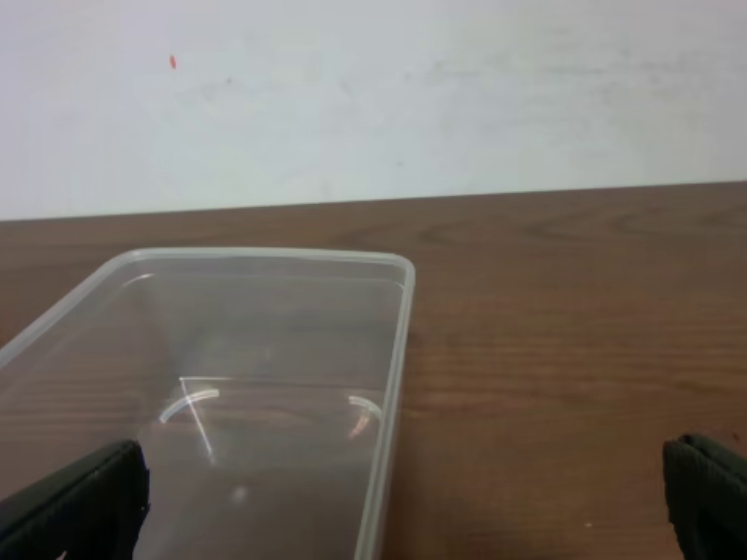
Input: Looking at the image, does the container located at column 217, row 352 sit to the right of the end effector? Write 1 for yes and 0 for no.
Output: 0
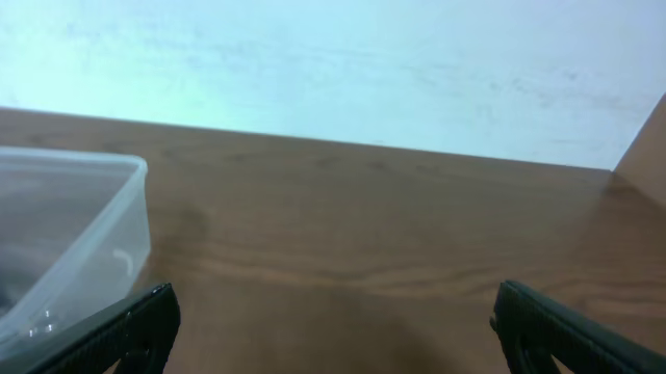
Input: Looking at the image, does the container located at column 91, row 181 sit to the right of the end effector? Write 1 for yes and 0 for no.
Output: 0
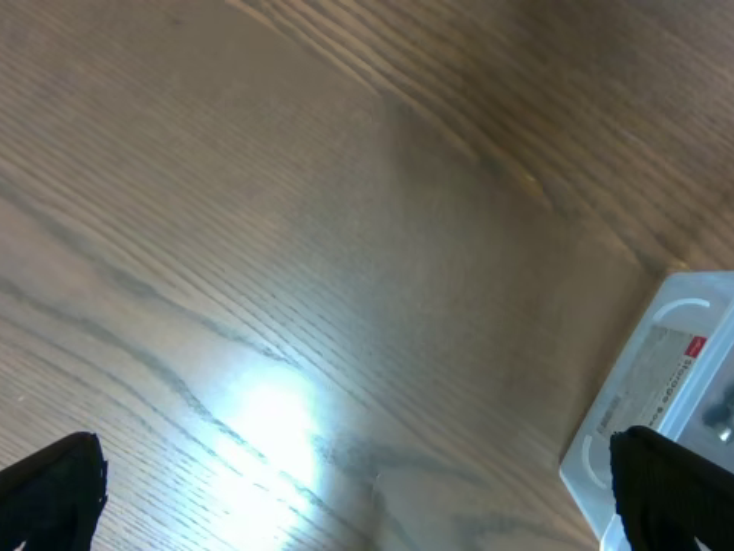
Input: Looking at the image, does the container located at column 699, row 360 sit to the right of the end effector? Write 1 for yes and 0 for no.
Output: 1
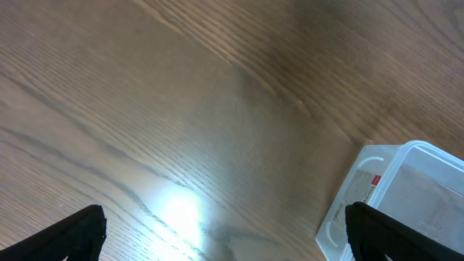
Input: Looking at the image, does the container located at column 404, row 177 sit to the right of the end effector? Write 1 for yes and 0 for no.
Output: 1
